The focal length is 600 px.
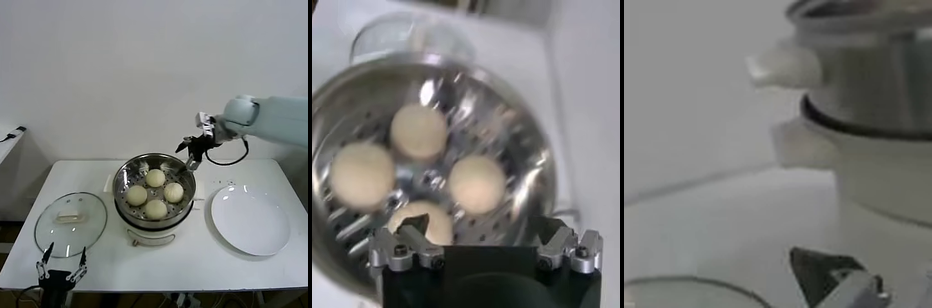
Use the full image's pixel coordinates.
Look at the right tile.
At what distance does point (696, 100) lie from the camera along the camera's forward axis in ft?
2.435

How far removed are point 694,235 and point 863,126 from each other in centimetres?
31.3

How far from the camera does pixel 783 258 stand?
0.564m

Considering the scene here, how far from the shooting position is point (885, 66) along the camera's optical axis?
13.45 inches

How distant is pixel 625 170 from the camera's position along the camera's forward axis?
0.754 m

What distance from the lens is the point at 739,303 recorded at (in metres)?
0.502

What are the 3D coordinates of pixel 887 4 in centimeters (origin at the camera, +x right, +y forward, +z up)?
(9.0, 54.0, 12.9)

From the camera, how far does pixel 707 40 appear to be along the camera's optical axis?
0.722m

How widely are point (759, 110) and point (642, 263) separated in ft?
0.847

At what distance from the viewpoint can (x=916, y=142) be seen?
1.126ft

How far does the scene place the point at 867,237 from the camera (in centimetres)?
41.4

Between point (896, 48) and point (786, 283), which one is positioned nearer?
point (896, 48)

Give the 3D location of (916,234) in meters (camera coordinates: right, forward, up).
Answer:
(0.077, 0.376, -0.046)

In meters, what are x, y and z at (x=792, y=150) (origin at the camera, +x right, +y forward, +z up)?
(0.008, 0.428, 0.003)

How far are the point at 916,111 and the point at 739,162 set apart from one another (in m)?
0.455

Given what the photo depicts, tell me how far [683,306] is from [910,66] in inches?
11.48

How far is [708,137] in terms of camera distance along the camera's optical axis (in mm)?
760

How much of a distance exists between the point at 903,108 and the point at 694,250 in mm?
323

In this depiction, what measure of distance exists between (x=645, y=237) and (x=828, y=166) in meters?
0.308
